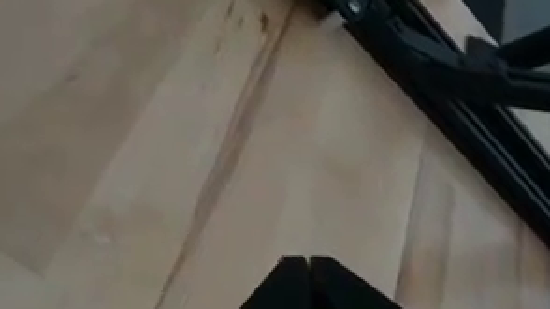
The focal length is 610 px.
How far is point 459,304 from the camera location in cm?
40.6

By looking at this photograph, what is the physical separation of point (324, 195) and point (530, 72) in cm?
18.2

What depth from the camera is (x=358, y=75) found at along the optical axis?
42.0 cm

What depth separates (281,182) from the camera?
329mm

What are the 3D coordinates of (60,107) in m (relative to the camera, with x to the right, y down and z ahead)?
(-0.090, -0.019, 0.253)

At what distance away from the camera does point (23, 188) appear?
229mm

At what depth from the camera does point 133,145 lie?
271 millimetres

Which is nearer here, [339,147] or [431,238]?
[339,147]

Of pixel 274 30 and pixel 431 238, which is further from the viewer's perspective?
pixel 431 238

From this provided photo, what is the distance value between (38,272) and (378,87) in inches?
11.13

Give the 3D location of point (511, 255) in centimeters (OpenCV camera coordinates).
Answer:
(18.7, 8.0, 48.0)

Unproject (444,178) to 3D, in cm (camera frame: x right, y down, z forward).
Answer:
(12.5, 1.8, 45.2)

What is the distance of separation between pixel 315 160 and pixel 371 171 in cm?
5.2

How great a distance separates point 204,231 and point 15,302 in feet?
0.308

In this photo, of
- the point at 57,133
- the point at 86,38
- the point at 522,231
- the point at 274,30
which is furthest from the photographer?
the point at 522,231

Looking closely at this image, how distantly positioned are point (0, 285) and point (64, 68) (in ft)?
0.322

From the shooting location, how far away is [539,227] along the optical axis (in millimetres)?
522

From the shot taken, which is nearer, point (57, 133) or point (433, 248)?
point (57, 133)

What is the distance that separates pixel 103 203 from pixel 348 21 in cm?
22.2

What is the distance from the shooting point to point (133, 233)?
0.835 ft

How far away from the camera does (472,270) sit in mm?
433

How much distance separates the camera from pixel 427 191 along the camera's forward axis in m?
0.429

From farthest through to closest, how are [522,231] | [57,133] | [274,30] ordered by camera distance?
[522,231]
[274,30]
[57,133]
